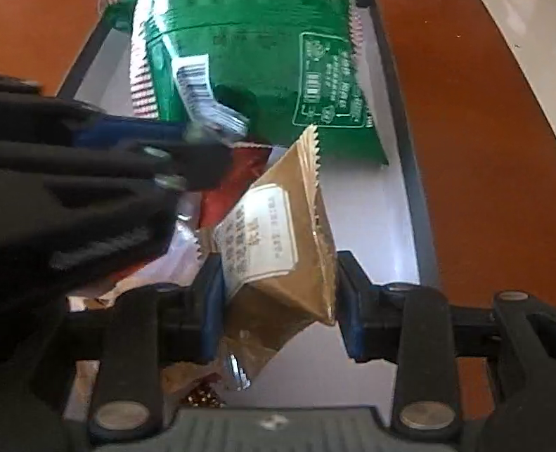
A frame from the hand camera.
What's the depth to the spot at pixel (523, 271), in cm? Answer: 24.7 cm.
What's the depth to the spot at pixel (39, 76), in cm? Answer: 31.9 cm.
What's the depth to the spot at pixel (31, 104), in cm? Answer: 16.6 cm.
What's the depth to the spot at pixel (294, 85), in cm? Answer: 22.4 cm.
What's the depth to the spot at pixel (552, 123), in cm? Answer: 105.1 cm.
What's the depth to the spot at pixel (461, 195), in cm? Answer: 27.5 cm.
